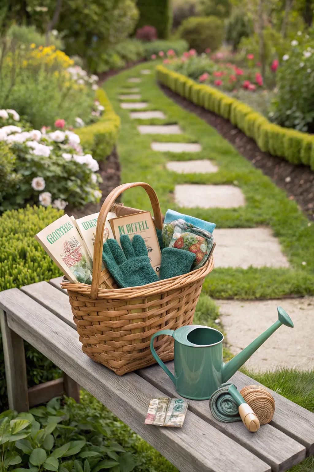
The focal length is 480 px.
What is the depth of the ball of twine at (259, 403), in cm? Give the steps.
Opposite edges: (247, 386), (269, 422)
True size ≈ 12.4 cm
Size in the image = √((269 − 247)² + (422 − 386)²) = 42 px
Distance = focal length × true size / size in the image = 480 × 12.4 / 42 = 141.7 cm
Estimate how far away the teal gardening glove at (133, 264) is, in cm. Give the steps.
Opposite edges: (123, 235), (143, 285)
True size ≈ 19.3 cm
Size in the image = √((143 − 123)² + (285 − 235)²) = 54 px
Distance = focal length × true size / size in the image = 480 × 19.3 / 54 = 171.6 cm
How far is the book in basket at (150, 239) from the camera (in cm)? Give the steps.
Opposite edges: (140, 212), (158, 275)
True size ≈ 25.1 cm
Size in the image = √((158 − 140)² + (275 − 212)²) = 66 px
Distance = focal length × true size / size in the image = 480 × 25.1 / 66 = 182.5 cm
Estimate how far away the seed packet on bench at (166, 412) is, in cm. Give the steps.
Opposite edges: (147, 412), (186, 412)
True size ≈ 11.7 cm
Size in the image = 186 − 147 = 39 px
Distance = focal length × true size / size in the image = 480 × 11.7 / 39 = 144.0 cm
